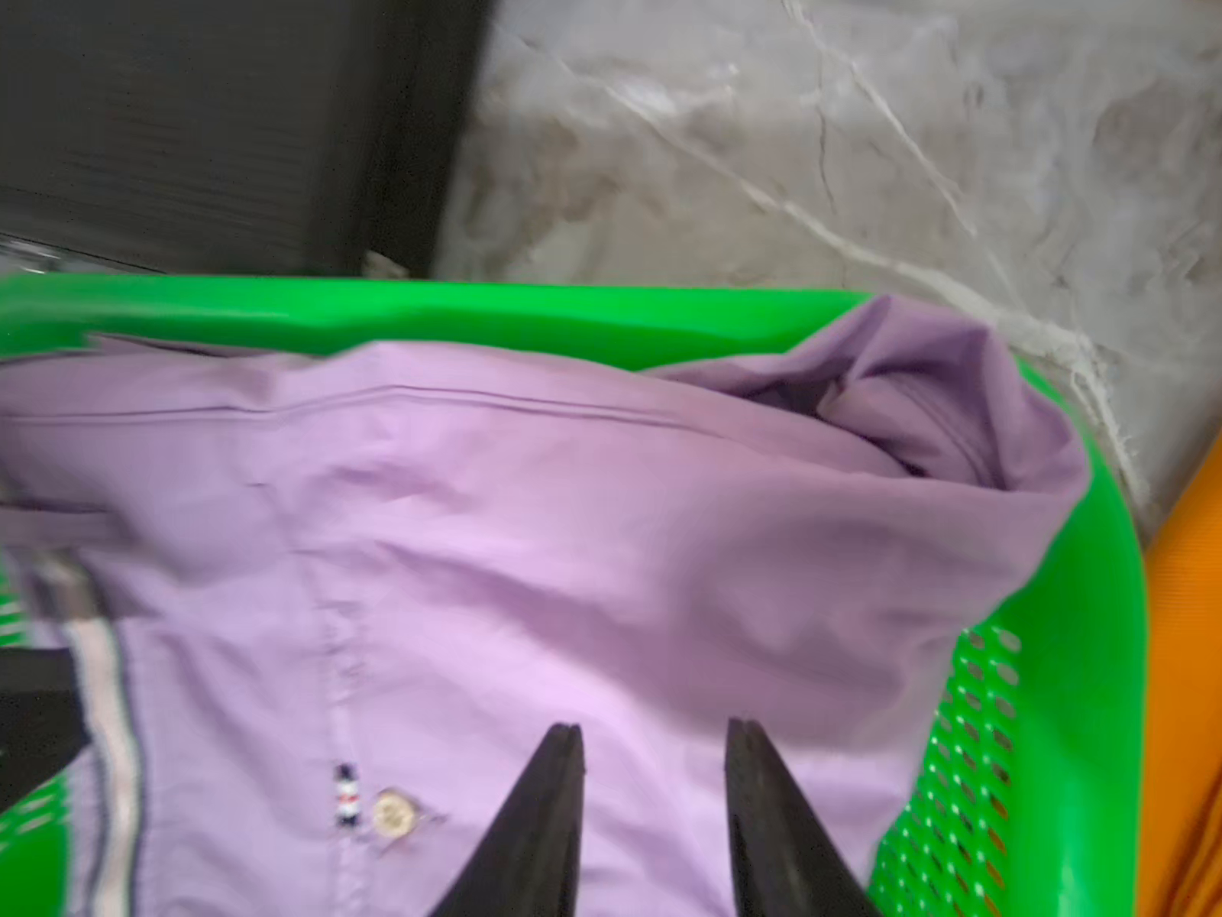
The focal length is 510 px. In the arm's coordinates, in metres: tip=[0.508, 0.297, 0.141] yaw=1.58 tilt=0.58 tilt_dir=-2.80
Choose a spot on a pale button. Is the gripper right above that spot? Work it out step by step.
Pale button: at (395, 810)
Where the gripper would land: (691, 680)
Gap right in the image ≈ -0.093 m
Gap up in the image ≈ -0.046 m
Image right, in the arm's axes = (cos(yaw), sin(yaw)) = (cos(1.58), sin(1.58)) = (-0.009, 1.000)
Image up, in the arm's axes = (-sin(yaw), cos(yaw)) = (-1.000, -0.009)
Move = gap right × image right + gap up × image up = -0.093 × (-0.009, 1.000) + (-0.046) × (-1.000, -0.009) = (0.047, -0.093) m
Goal = tip + move = (0.508, 0.297) + (0.047, -0.093) = (0.555, 0.204) m
Length of the move = √(0.047² + (-0.093)²) = 0.104 m
Lined up (within 0.02 m)? 0.104 ≥ 0.02, so no
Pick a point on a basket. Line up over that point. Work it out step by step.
Basket: at (1011, 838)
Where the gripper would land: (691, 680)
Gap right in the image ≈ 0.073 m
Gap up in the image ≈ -0.029 m
Image right, in the arm's axes = (cos(yaw), sin(yaw)) = (cos(1.58), sin(1.58)) = (-0.009, 1.000)
Image up, in the arm's axes = (-sin(yaw), cos(yaw)) = (-1.000, -0.009)
Move = gap right × image right + gap up × image up = 0.073 × (-0.009, 1.000) + (-0.029) × (-1.000, -0.009) = (0.028, 0.073) m
Goal = tip + move = (0.508, 0.297) + (0.028, 0.073) = (0.536, 0.370) m
Length of the move = √(0.028² + 0.073²) = 0.078 m
Lined up already (within 0.02 m)? 0.078 ≥ 0.02, so no
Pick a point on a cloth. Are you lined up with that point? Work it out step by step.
Cloth: at (446, 545)
Where the gripper would land: (691, 680)
Gap right in the image ≈ -0.065 m
Gap up in the image ≈ 0.031 m
Image right, in the arm's axes = (cos(yaw), sin(yaw)) = (cos(1.58), sin(1.58)) = (-0.009, 1.000)
Image up, in the arm's axes = (-sin(yaw), cos(yaw)) = (-1.000, -0.009)
Move = gap right × image right + gap up × image up = -0.065 × (-0.009, 1.000) + 0.031 × (-1.000, -0.009) = (-0.030, -0.065) m
Goal = tip + move = (0.508, 0.297) + (-0.030, -0.065) = (0.478, 0.232) m
Length of the move = √((-0.030)² + (-0.065)²) = 0.072 m
Lined up (within 0.02 m)? 0.072 ≥ 0.02, so no
